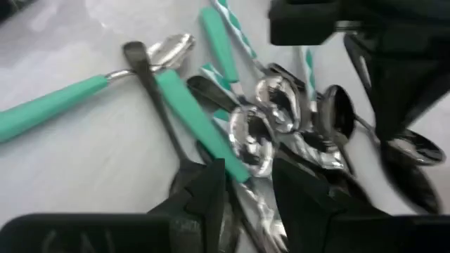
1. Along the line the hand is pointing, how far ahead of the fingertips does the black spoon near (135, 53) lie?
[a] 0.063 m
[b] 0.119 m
[b] 0.119 m
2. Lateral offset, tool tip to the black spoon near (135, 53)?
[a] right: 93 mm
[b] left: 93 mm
[b] left: 93 mm
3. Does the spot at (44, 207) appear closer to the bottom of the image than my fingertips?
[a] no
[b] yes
[b] yes
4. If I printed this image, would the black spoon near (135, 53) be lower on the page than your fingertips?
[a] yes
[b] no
[b] no
